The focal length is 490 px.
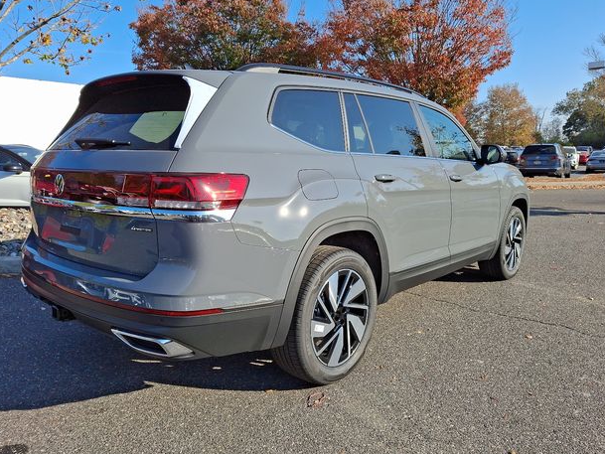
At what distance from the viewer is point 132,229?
2.44 m

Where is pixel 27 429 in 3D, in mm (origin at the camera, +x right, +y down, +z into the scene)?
(-1465, 1078, 2605)

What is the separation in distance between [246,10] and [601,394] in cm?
1731

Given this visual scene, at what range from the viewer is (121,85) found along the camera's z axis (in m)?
3.05

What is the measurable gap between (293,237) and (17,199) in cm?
831

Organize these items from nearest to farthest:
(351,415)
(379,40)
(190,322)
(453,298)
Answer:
(190,322), (351,415), (453,298), (379,40)

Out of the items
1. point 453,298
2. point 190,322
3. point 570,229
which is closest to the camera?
point 190,322

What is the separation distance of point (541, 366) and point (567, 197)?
13697 mm

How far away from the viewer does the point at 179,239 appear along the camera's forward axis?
231 cm

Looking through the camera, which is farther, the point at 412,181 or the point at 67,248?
the point at 412,181

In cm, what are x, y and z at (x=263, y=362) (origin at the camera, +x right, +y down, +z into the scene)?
(-27, 95, 344)

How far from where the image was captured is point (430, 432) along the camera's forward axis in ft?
8.48

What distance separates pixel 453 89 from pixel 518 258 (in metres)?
11.5

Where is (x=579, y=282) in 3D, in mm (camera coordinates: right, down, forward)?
(3024, 607, 5396)

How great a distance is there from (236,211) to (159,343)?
74 cm

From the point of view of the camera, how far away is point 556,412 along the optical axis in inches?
109

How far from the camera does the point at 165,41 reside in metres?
18.3

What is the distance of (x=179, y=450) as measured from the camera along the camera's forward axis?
2.43 m

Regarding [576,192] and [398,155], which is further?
[576,192]

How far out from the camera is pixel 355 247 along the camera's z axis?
3.34 meters

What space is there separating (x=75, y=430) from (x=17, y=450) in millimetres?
274

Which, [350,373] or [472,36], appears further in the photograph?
[472,36]

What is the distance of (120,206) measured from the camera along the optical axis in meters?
2.46
